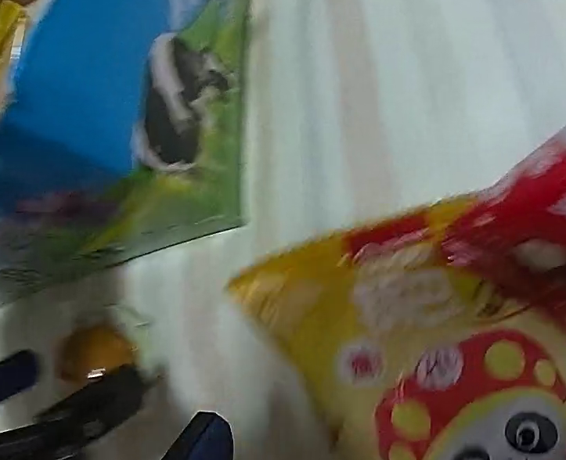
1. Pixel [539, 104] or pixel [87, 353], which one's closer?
pixel [539, 104]
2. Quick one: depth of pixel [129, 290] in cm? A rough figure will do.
about 20cm
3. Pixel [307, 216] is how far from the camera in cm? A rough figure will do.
about 15cm
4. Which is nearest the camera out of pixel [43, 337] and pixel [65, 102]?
pixel [65, 102]
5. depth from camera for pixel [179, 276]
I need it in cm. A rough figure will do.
about 19cm
